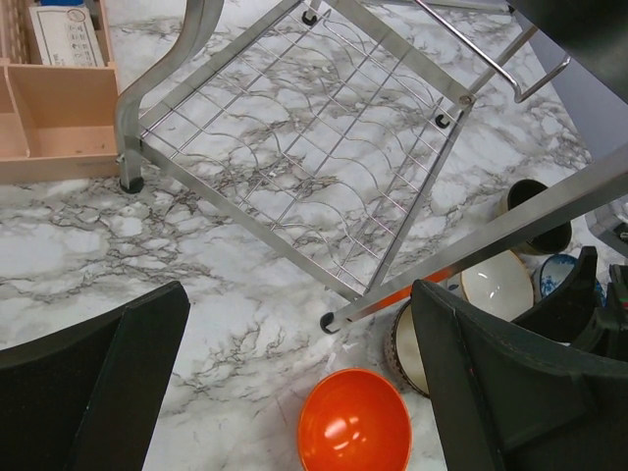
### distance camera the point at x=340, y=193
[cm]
49.7 centimetres

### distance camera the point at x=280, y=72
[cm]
53.3 centimetres

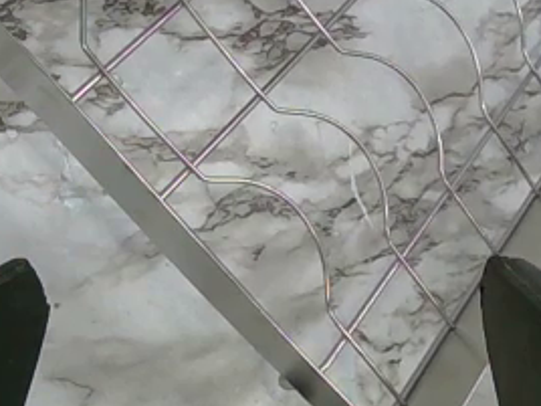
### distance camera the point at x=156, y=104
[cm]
30.2 centimetres

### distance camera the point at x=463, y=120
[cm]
38.6 centimetres

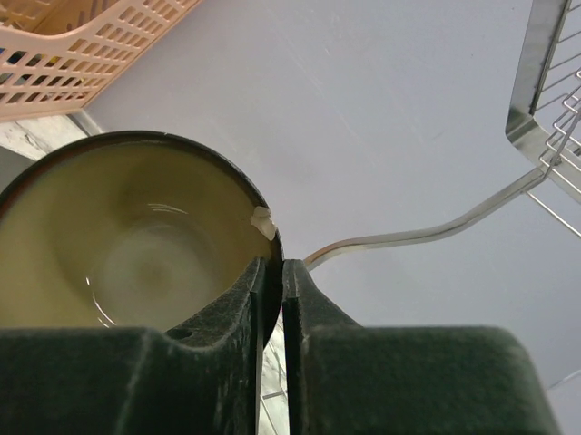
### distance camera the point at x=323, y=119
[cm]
44.4 centimetres

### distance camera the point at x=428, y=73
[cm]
43.7 centimetres

